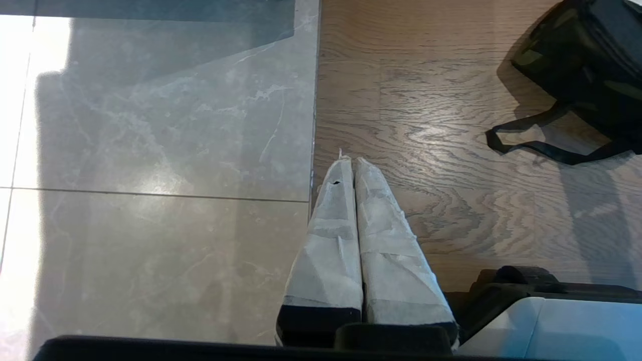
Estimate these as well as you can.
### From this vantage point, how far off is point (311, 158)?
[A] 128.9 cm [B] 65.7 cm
[B] 65.7 cm

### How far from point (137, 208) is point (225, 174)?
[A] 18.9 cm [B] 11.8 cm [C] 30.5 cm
[A] 18.9 cm

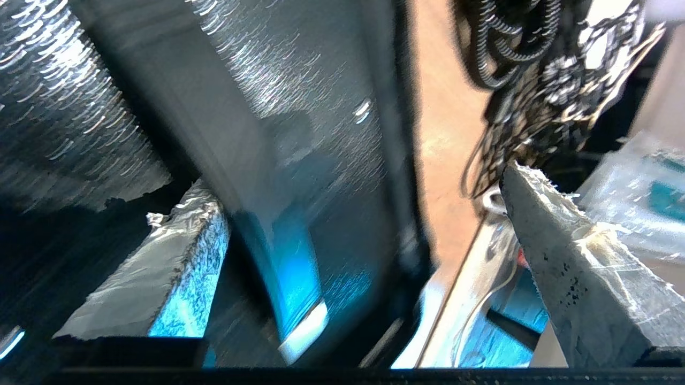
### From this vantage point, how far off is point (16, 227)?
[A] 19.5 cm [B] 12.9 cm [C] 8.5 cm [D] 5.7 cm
[A] 19.5 cm

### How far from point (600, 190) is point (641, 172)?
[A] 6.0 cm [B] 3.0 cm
[A] 6.0 cm

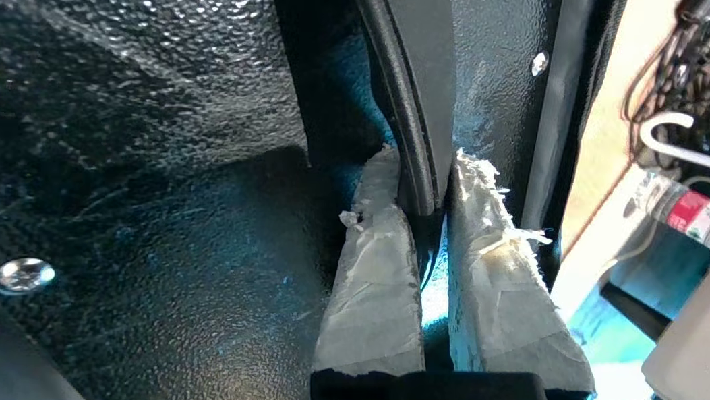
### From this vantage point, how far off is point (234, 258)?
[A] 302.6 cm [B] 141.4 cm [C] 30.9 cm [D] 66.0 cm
[C] 30.9 cm

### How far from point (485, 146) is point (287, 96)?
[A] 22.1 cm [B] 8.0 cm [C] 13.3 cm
[A] 22.1 cm

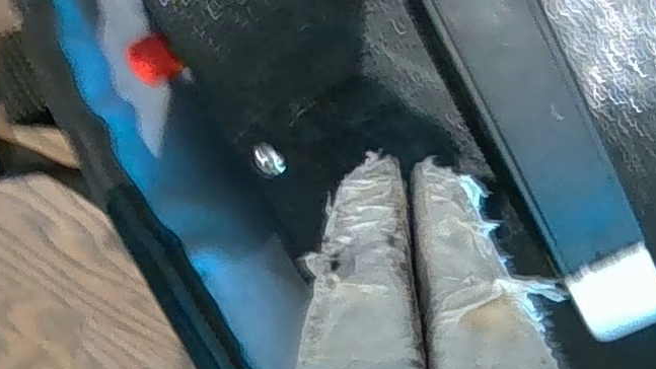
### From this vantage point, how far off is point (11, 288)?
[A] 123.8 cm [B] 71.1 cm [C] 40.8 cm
[C] 40.8 cm

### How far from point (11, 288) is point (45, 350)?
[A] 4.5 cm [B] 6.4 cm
[A] 4.5 cm

